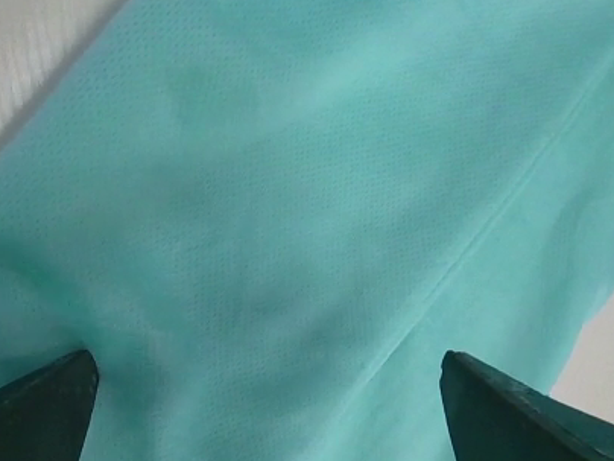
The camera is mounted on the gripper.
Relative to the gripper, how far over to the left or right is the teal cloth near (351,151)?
right: 2.4 centimetres

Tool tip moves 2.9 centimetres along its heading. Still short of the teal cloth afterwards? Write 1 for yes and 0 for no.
1

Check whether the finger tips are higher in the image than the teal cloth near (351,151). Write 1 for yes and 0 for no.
0

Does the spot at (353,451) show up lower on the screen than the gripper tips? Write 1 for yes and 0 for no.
1

